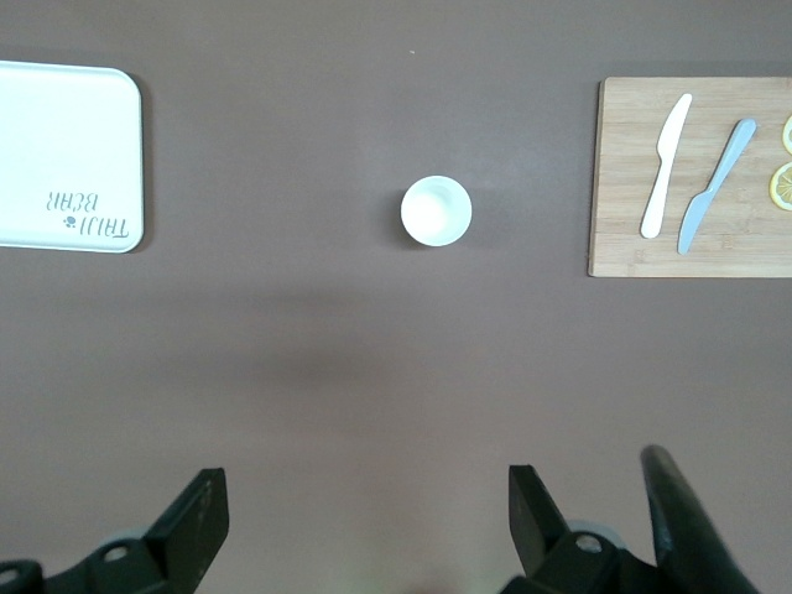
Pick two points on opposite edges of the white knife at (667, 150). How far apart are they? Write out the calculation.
Physical size ~ 16.8 cm
Endpoints: (646, 238), (680, 98)
Size in pixels = sqrt((680 - 646)**2 + (238 - 98)**2) = 144 px
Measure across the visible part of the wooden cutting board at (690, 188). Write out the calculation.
Physical size ~ 23.8 cm
Endpoints: (690, 78), (690, 276)
Size in pixels = 276 - 78 = 198 px
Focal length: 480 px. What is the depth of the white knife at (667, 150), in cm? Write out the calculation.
Depth = focal length * physical size / size in pixels = 480 * 16.8 / 144 = 56.0 cm
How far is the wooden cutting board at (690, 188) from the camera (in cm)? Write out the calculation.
Depth = focal length * physical size / size in pixels = 480 * 23.8 / 198 = 57.7 cm
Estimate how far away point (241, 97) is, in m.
0.58
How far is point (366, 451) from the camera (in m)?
0.65
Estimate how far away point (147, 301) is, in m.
0.62
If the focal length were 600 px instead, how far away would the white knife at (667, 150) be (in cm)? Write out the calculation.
Depth = focal length * physical size / size in pixels = 600 * 16.8 / 144 = 70.0 cm
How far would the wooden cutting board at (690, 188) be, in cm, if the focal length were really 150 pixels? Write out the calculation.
Depth = focal length * physical size / size in pixels = 150 * 23.8 / 198 = 18.0 cm
